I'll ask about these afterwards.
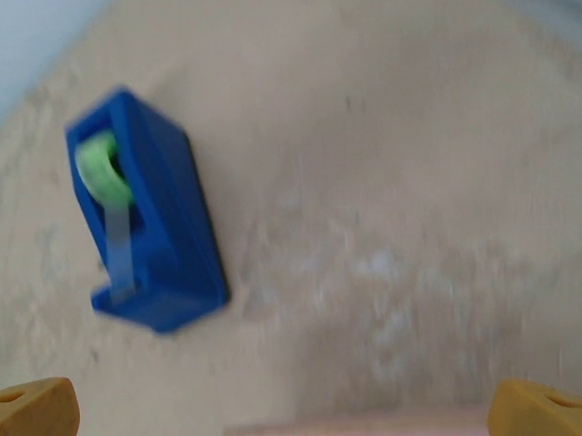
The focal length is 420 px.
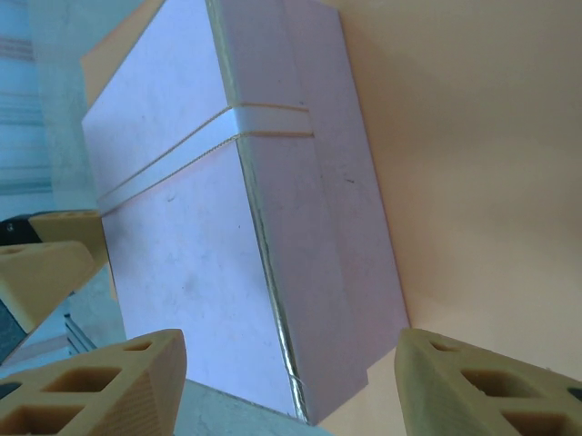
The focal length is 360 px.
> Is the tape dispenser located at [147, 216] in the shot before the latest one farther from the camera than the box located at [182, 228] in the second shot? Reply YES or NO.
YES
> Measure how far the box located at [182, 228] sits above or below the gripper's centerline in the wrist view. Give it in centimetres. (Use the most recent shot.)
0.4cm up
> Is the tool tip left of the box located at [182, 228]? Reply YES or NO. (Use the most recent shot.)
NO
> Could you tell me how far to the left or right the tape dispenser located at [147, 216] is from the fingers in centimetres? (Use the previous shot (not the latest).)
8.2cm left
